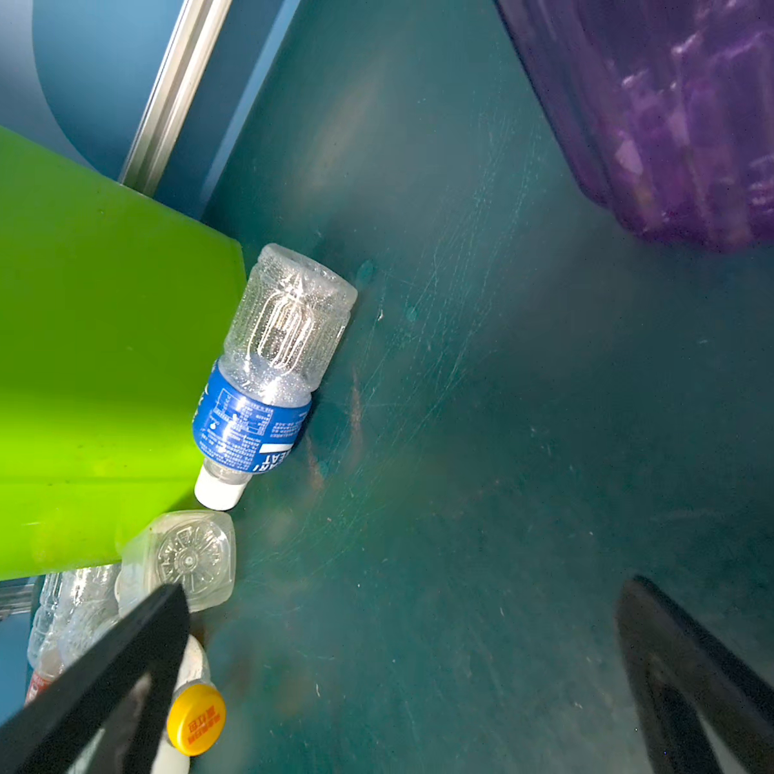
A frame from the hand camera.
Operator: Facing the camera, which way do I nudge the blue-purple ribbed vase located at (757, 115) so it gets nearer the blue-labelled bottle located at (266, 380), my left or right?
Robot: Right.
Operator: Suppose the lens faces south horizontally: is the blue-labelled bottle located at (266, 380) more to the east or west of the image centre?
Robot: East.
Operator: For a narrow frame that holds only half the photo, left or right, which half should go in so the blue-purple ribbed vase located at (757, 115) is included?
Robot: Right.
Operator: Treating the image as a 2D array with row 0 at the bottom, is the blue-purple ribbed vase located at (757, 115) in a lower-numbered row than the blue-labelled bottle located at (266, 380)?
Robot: No.
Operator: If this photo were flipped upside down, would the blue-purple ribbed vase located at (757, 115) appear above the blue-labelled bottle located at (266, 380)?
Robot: No.
